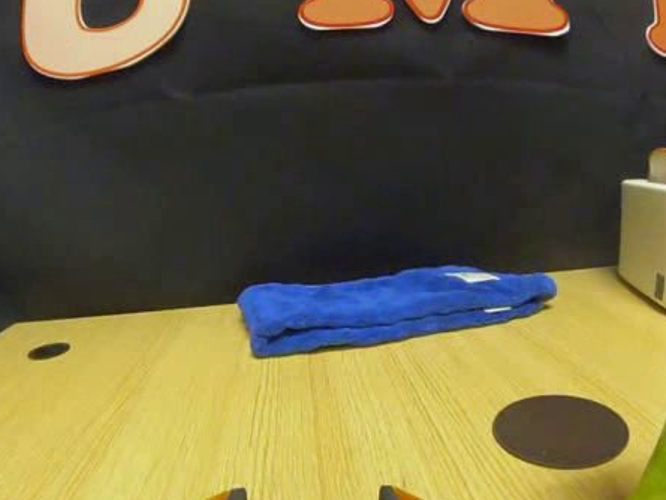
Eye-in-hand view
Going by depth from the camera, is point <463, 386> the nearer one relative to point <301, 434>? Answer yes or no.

no

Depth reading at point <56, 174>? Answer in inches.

23.7 inches

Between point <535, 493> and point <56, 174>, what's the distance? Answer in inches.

27.6 inches

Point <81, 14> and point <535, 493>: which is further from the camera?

point <81, 14>

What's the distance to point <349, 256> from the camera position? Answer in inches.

25.5 inches

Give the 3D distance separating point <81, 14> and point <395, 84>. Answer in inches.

18.6 inches

